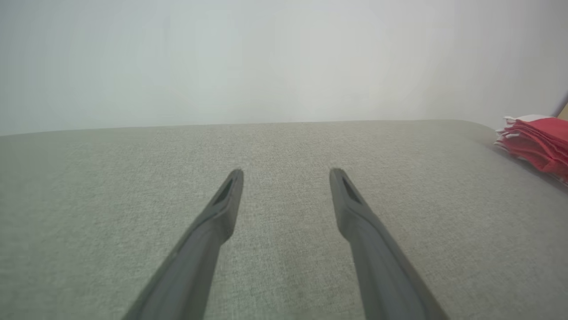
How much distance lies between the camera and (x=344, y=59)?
20.29 inches

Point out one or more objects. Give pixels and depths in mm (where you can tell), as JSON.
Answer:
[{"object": "pale wall", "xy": [284, 62], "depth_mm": 482}, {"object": "garment", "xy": [539, 140]}]

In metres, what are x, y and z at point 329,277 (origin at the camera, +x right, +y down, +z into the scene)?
(0.032, 0.074, 0.145)

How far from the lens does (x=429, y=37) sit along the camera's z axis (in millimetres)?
546

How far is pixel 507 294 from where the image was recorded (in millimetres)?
147

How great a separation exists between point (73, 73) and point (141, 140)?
0.273 m

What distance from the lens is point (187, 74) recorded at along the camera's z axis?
1.444 ft

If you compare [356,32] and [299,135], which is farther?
[356,32]

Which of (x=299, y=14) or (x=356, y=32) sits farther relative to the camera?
(x=356, y=32)

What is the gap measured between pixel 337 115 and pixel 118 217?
544mm

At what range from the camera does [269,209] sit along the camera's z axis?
0.614 ft

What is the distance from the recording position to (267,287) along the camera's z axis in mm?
135

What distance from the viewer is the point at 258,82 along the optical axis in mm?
490

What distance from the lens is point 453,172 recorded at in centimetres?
26.7

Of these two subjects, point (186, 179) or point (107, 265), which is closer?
point (107, 265)

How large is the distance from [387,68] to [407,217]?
504 millimetres

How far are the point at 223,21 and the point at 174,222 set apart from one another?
411 mm

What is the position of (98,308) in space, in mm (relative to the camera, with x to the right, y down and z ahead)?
(-105, 79, 115)
